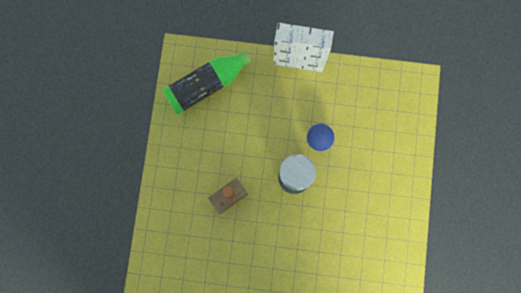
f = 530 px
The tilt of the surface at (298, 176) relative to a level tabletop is 0 degrees.
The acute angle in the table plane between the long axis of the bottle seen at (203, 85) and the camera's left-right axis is 32 degrees.
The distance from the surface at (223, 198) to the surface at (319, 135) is 227 millimetres.
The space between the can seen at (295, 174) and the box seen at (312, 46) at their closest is 198 millimetres.
